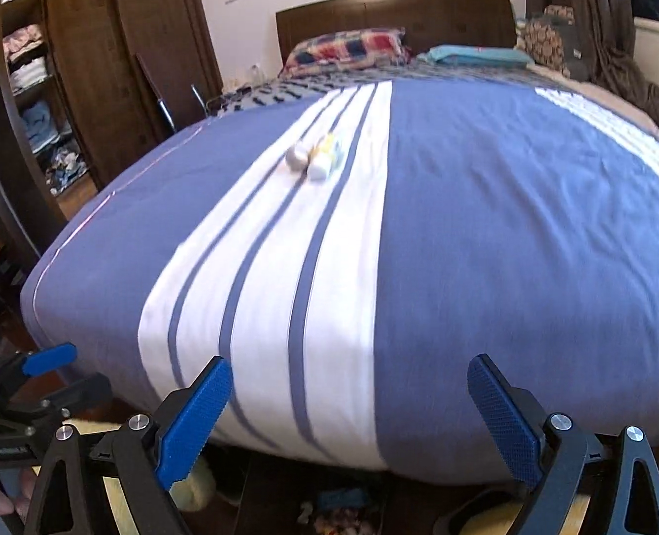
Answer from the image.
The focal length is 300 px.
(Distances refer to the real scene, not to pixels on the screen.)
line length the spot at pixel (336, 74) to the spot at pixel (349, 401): 1531 mm
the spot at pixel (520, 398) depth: 71 mm
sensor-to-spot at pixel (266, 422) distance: 191 mm
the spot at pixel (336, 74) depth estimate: 1289 mm
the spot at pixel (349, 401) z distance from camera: 165 mm
